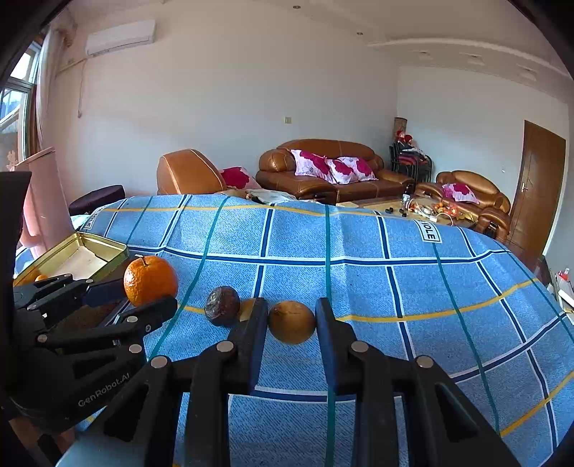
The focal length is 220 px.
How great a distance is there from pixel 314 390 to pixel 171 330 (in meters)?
0.145

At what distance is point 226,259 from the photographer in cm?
26.8

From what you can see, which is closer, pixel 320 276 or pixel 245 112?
pixel 320 276

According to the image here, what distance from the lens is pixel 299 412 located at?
0.414 ft

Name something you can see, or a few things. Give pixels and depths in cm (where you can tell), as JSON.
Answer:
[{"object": "yellow-brown round fruit", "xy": [291, 322], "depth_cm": 11.1}, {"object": "dark brown wrinkled fruit", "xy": [221, 305], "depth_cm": 19.0}, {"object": "small tan fruit", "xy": [246, 308]}, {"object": "cluttered coffee table", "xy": [423, 208], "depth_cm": 151.0}]

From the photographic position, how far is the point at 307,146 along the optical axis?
2553mm

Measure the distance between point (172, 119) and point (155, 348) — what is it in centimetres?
247.6

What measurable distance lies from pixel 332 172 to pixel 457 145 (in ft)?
8.479

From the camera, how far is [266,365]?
162 mm

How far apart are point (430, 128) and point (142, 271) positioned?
4.439 metres

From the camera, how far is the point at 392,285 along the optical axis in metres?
0.230

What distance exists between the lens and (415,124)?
316.7cm

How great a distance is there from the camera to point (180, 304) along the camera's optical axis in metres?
0.217

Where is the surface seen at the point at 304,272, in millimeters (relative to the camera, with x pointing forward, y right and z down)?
(255, 17, 30)

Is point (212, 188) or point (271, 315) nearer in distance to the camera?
point (271, 315)

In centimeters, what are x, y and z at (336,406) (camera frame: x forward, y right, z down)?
(12.8, 3.4, 11.7)

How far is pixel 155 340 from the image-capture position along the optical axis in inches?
6.71

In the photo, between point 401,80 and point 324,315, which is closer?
point 324,315
